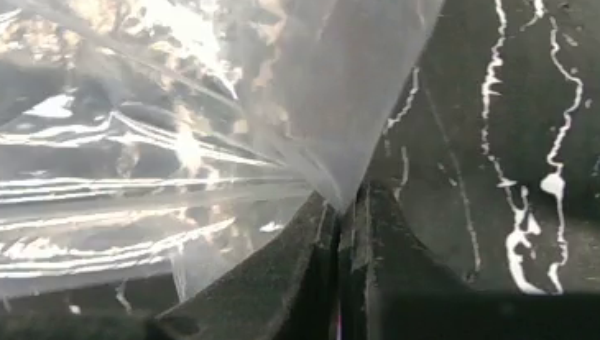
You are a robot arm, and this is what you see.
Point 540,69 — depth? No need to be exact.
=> approx. 21 centimeters
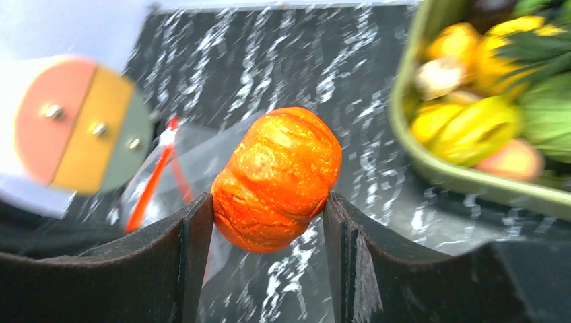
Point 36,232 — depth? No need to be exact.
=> approx. 24 centimeters
